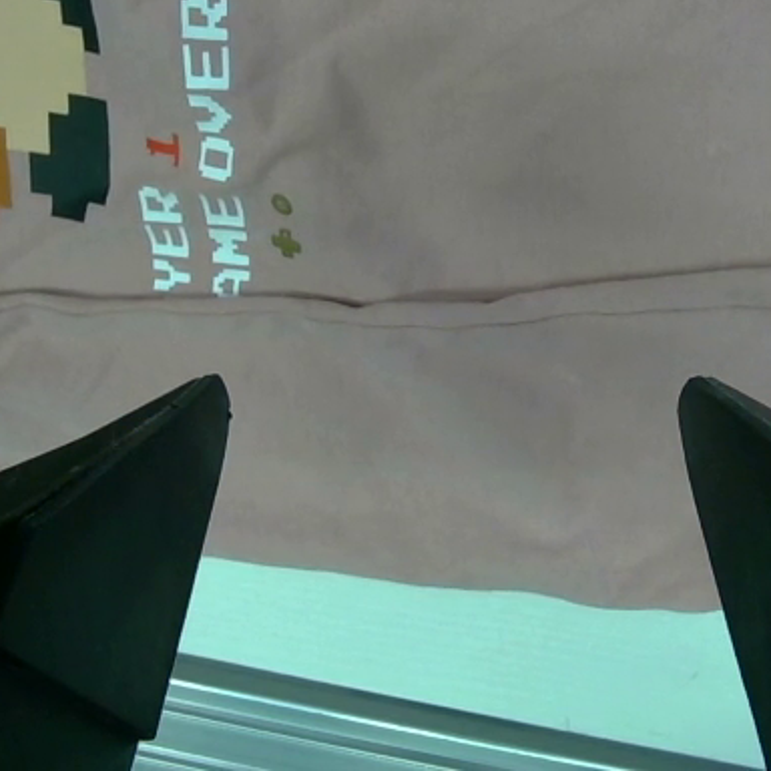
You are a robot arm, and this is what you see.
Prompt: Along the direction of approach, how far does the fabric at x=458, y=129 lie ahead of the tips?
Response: 10.9cm.

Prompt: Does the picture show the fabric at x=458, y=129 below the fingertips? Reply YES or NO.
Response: NO.

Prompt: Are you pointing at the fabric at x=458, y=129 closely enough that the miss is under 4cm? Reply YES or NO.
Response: YES.

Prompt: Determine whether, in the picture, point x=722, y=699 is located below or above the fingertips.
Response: Below.

